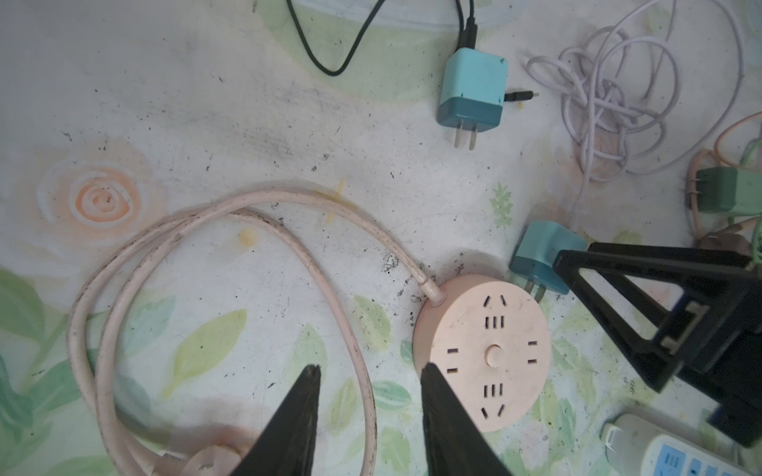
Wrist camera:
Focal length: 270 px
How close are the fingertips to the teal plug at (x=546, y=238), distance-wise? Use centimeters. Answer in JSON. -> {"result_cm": 17.9}
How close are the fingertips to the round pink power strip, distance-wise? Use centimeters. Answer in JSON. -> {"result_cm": 12.2}
